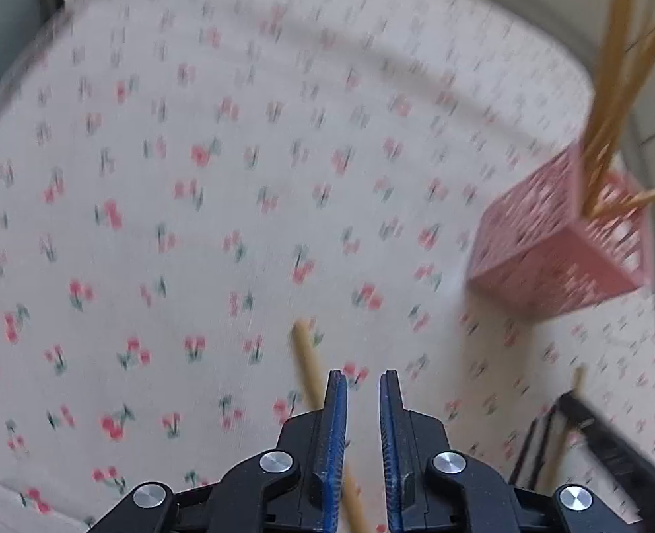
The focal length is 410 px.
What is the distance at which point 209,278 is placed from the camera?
0.668 ft

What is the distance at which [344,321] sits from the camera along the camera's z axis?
0.220 meters

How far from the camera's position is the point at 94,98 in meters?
0.211

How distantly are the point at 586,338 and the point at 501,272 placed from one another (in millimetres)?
130

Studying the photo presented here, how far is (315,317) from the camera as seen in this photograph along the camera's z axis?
8.46 inches

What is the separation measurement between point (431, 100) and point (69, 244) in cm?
27.2

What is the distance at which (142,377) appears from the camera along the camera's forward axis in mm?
177

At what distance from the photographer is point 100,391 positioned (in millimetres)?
168

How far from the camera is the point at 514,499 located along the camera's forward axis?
63mm

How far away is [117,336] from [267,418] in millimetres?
85

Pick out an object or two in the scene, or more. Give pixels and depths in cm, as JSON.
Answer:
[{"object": "loose wooden chopstick", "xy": [313, 369], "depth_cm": 20.6}]

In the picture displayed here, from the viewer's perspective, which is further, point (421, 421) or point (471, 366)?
point (471, 366)

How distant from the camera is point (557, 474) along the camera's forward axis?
23.3 cm

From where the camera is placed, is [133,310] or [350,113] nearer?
[133,310]

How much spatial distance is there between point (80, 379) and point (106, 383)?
0.014 metres

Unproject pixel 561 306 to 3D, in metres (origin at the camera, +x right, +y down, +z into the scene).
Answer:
(0.150, 0.025, 0.231)

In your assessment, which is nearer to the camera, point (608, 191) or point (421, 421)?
point (421, 421)

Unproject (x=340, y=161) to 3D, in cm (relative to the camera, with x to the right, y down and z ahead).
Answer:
(0.7, -6.7, 25.2)
